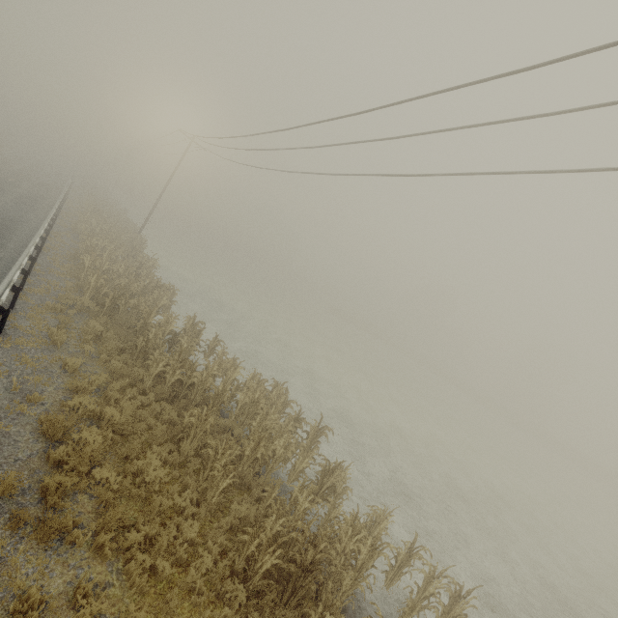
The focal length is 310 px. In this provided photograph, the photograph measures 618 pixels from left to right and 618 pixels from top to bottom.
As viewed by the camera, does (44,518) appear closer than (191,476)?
Yes

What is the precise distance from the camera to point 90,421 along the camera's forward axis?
28.2 ft

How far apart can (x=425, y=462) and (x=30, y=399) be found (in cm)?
1936

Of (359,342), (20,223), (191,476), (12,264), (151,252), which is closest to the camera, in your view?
(191,476)

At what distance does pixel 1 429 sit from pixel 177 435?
3.93 m

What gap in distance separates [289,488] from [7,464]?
24.8 ft

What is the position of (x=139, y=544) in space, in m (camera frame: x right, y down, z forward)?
(-3.55, 4.93, 6.48)

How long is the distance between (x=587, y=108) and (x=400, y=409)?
25.4 meters

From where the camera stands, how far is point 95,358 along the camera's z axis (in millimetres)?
11281

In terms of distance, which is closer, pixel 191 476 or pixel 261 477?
pixel 191 476

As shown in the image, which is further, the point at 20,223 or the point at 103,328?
the point at 20,223

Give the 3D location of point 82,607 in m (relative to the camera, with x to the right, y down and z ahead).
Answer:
(-3.51, 4.63, 4.79)

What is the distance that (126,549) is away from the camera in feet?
20.6

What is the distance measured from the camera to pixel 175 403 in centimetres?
1105

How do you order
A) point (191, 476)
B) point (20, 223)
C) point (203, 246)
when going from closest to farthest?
point (191, 476)
point (20, 223)
point (203, 246)

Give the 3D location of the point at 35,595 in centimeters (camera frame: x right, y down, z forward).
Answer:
(-419, 438, 473)

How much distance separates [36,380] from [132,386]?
284cm
